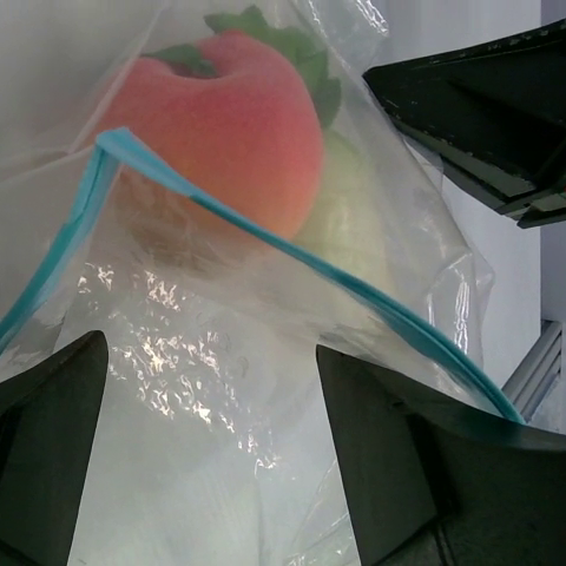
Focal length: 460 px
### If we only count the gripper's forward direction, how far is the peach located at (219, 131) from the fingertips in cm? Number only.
4.3

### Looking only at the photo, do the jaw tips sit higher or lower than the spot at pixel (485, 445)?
higher

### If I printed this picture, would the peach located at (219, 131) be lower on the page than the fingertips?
no

